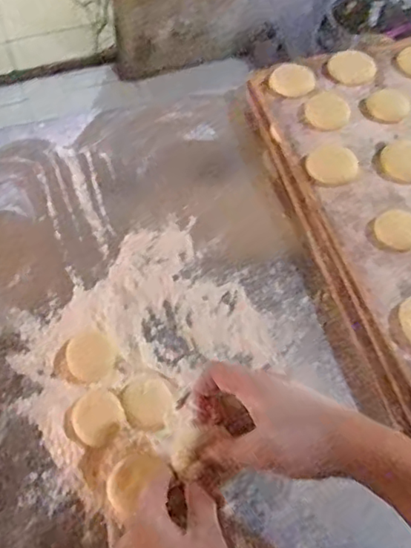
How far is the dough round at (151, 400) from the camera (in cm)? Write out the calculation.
Edges: (147, 374), (147, 431)
True size ≈ 5.4 cm
Apparent size = 431 - 374 = 57 px
Focal length ≈ 580 px
Distance from the camera = focal length × true size / apparent size = 580 × 5.4 / 57 = 54.9 cm
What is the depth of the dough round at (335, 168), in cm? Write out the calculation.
Edges: (304, 165), (359, 165)
True size ≈ 6.2 cm
Apparent size = 359 - 304 = 55 px
Distance from the camera = focal length × true size / apparent size = 580 × 6.2 / 55 = 65.4 cm
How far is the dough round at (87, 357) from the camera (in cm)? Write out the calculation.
Edges: (90, 330), (90, 384)
True size ≈ 5.3 cm
Apparent size = 384 - 330 = 54 px
Distance from the camera = focal length × true size / apparent size = 580 × 5.3 / 54 = 56.9 cm
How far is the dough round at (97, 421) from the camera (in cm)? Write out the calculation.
Edges: (74, 437), (117, 397)
True size ≈ 5.4 cm
Apparent size = √((117 - 74)² + (437 - 397)²) = 59 px
Distance from the camera = focal length × true size / apparent size = 580 × 5.4 / 59 = 53.1 cm
